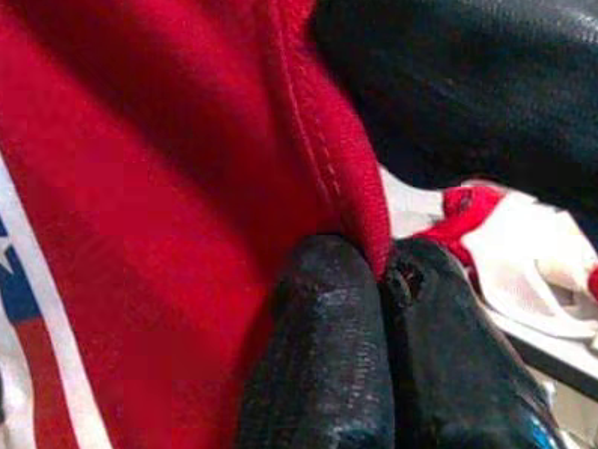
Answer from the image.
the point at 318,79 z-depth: 8 cm.
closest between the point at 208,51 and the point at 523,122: The point at 523,122.
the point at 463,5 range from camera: 7 cm.
